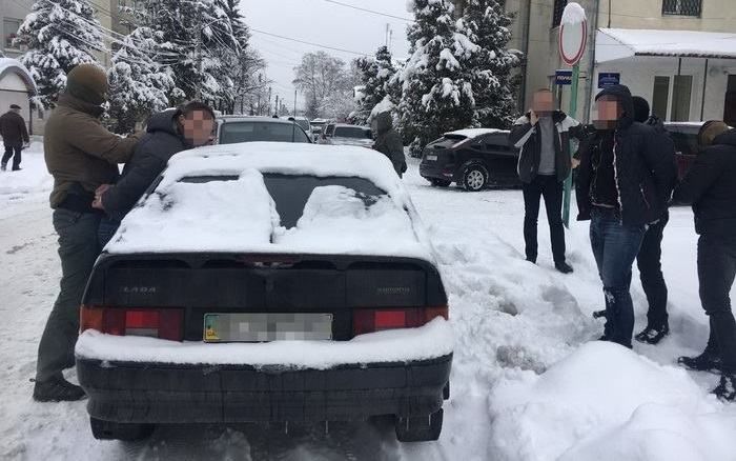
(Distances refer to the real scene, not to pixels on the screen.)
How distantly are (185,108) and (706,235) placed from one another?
357 centimetres

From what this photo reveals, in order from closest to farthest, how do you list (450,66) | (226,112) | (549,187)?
(549,187) → (450,66) → (226,112)

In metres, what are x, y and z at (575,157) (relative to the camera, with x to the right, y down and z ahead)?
(1.83, -0.65, 5.63)

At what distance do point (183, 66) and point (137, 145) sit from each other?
1446 inches

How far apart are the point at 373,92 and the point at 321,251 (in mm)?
35255

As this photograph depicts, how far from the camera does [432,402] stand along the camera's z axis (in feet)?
9.74

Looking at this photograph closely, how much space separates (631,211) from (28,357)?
441 centimetres

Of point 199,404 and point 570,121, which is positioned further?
point 570,121

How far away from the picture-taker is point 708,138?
170 inches

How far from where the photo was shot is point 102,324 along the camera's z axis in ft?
9.37

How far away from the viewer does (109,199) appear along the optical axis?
3809 mm

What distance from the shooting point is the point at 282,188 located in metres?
3.57

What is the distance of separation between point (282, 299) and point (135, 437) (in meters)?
1.23

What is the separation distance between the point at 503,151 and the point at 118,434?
1347cm

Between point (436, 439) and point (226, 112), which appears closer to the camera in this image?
point (436, 439)

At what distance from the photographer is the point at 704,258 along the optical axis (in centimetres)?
420

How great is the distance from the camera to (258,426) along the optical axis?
3.63 meters

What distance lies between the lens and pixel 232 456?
328cm

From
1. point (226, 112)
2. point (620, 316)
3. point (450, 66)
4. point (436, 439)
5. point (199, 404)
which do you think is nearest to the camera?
point (199, 404)

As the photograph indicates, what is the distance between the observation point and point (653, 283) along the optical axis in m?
5.04

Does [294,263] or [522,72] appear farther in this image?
[522,72]

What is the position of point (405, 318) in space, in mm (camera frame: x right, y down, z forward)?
(174, 409, 2973)

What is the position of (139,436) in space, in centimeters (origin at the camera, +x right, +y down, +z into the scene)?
(-120, 108, 335)
